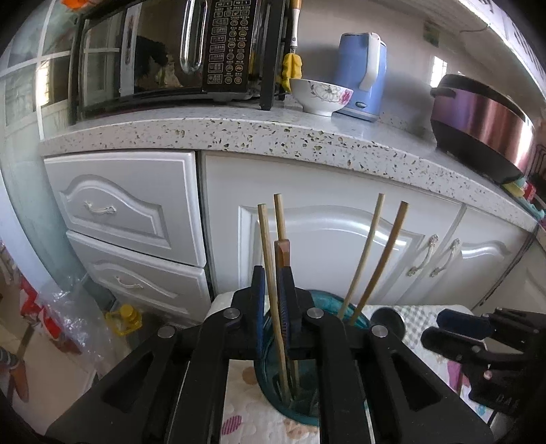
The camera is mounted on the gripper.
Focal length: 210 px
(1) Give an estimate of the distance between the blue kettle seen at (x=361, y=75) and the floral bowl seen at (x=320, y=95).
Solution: about 20.8cm
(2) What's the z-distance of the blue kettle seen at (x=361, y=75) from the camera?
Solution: about 37.8cm
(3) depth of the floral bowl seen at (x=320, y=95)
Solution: about 30.2cm
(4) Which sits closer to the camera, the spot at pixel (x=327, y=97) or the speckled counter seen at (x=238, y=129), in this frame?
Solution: the speckled counter seen at (x=238, y=129)
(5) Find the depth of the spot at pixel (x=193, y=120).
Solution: about 21.9cm
